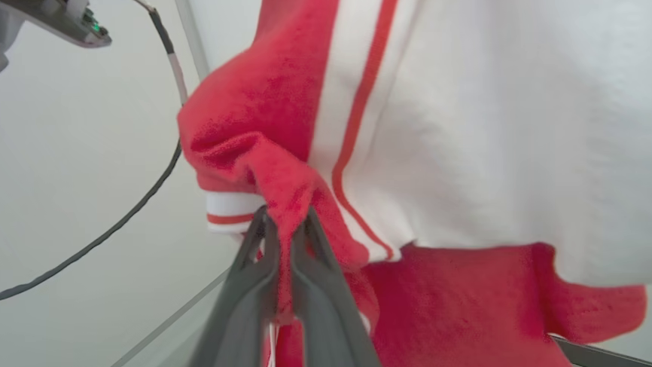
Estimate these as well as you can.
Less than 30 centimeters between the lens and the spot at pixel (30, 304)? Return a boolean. false
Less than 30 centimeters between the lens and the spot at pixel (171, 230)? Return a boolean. false
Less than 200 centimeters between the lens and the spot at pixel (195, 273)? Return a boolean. true
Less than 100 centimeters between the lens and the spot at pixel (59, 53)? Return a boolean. true
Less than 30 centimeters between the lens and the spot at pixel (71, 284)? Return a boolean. false
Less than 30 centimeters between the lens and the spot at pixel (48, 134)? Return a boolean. false
